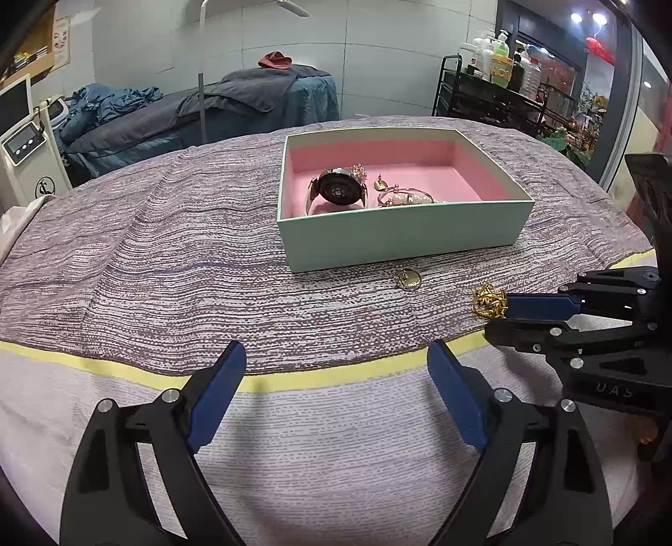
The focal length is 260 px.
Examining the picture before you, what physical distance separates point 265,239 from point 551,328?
0.684ft

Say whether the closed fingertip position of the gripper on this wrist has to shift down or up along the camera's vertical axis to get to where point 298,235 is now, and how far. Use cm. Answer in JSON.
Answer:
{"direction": "up", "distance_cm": 5.7}

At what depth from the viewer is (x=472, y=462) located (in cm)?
8.9

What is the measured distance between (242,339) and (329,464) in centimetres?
8.7

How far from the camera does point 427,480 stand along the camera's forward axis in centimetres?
8.7

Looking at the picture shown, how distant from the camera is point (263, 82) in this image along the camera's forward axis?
0.619 m

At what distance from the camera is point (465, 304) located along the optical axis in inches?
6.17

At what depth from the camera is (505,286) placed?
164 mm

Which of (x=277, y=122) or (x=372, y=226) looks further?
(x=277, y=122)

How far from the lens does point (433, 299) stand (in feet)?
0.533

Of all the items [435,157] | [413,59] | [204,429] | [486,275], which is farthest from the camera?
[413,59]

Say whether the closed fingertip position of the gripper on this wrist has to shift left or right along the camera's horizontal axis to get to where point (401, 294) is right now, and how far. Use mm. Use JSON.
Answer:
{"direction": "right", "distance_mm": 44}

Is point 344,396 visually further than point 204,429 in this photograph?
Yes

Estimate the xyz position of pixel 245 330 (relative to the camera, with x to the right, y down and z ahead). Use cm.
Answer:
(-5.5, 3.7, 15.0)

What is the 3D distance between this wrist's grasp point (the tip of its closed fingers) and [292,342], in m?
0.029

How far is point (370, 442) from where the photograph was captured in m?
0.106

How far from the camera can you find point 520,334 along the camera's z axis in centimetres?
11.2

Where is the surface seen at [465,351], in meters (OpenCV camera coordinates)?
(0.078, 0.048, 0.135)

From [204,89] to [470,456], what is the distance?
101.6cm

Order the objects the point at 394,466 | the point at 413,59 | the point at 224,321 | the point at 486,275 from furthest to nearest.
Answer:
1. the point at 413,59
2. the point at 486,275
3. the point at 224,321
4. the point at 394,466

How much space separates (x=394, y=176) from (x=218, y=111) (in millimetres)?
671

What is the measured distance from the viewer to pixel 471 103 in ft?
2.096

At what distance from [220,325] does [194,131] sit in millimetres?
843

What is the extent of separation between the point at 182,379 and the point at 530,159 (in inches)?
20.42

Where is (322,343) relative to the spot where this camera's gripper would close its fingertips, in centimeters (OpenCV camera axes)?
(-0.7, 0.7, 1.6)

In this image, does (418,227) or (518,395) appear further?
(418,227)

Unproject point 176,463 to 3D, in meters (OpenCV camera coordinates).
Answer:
(-0.040, 0.048, 0.041)
